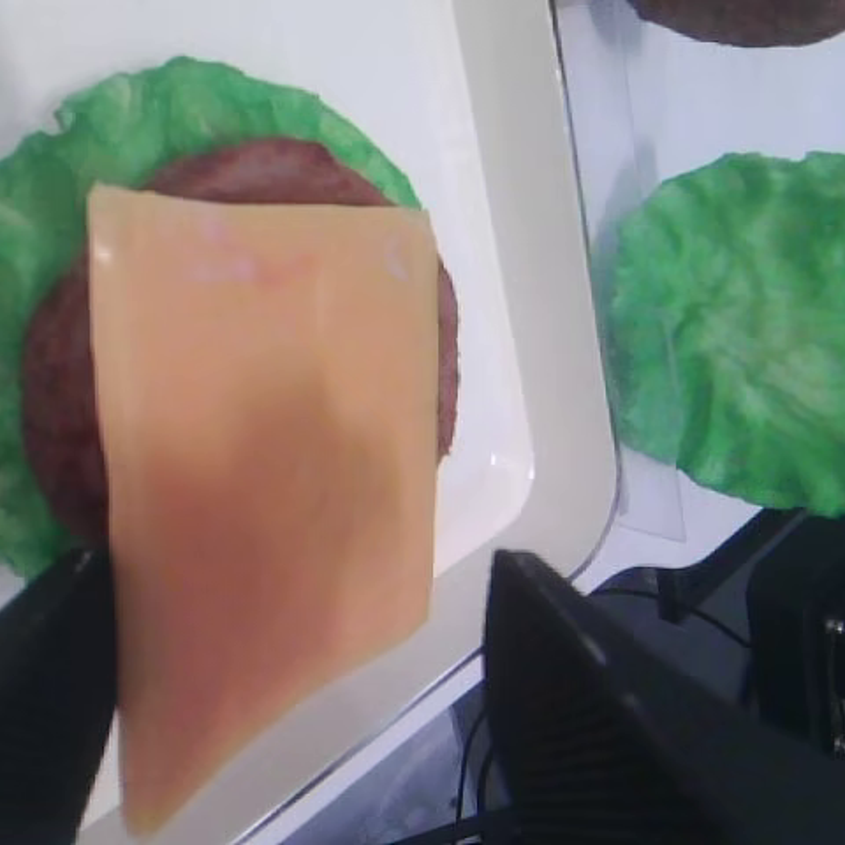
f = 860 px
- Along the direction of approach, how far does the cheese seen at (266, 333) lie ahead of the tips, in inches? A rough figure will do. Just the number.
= 1
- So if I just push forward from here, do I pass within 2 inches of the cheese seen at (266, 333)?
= yes
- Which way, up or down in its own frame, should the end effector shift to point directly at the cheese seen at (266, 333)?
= up
